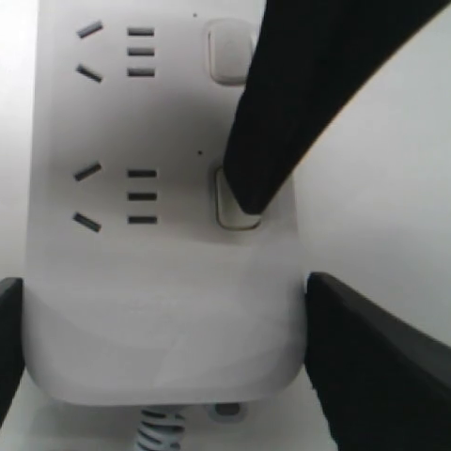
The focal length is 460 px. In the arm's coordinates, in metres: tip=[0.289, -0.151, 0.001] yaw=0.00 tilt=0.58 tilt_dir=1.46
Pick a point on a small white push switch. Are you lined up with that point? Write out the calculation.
Small white push switch: at (228, 223)
Spot straight below the gripper: (167, 327)
Gap right in the picture: about 0.013 m
Gap up in the picture: about 0.024 m
Picture right, in the arm's axes = (cos(yaw), sin(yaw)) = (cos(0.00), sin(0.00)) = (1.000, 0.000)
Picture up, in the arm's axes = (-sin(yaw), cos(yaw)) = (0.000, 1.000)
Move = gap right * picture right + gap up * picture up = 0.013 * (1.000, 0.000) + 0.024 * (0.000, 1.000) = (0.013, 0.024) m
Goal = tip + move = (0.289, -0.151) + (0.013, 0.024) = (0.302, -0.127) m
Distance to move = sqrt(0.013^2 + 0.024^2) = 0.027 m
Lined up (within 0.02 m)? 0.027 >= 0.02, so no
